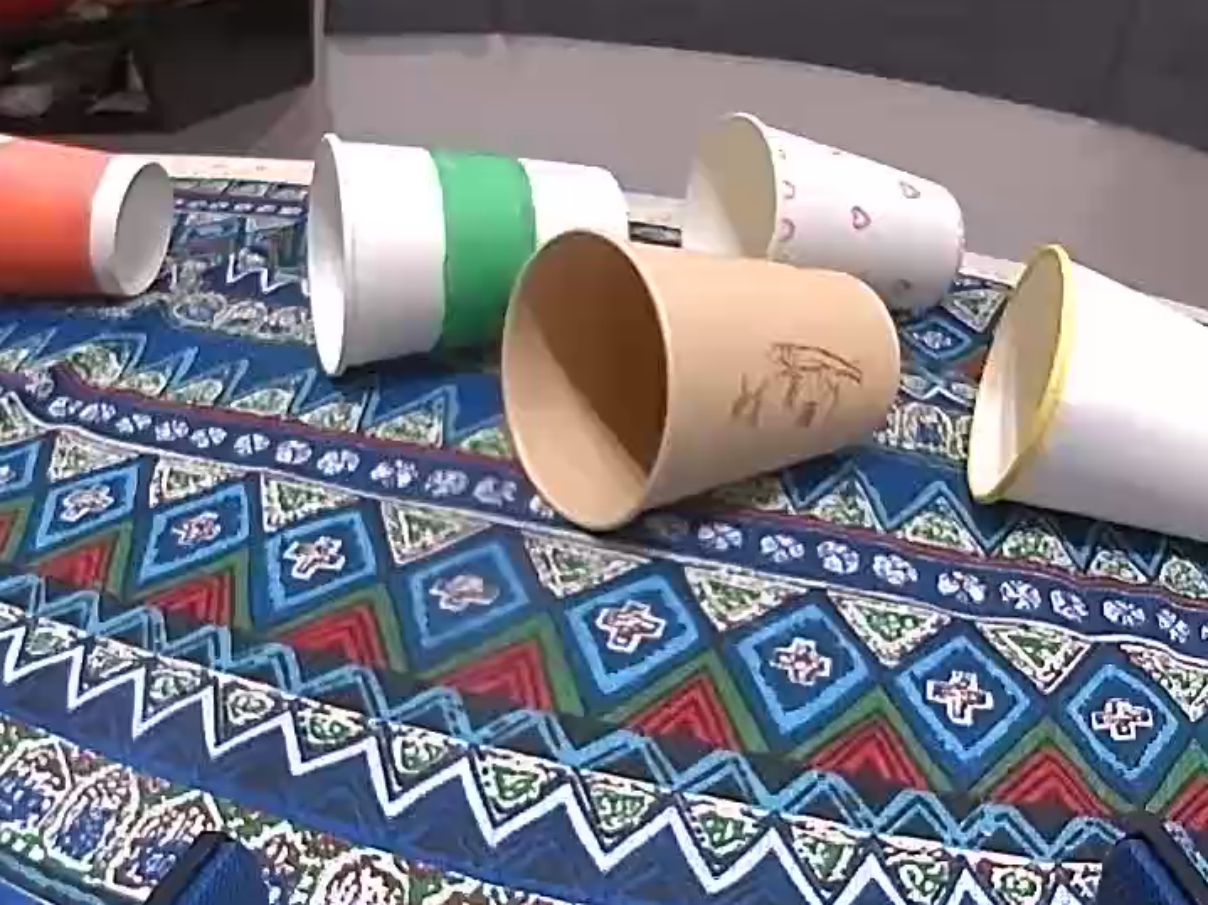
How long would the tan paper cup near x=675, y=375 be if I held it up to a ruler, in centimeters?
About 9.9 centimeters, I think.

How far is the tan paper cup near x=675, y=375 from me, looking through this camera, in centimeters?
It's about 21.3 centimeters away.

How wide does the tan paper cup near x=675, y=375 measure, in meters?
Looks like 0.057 meters.

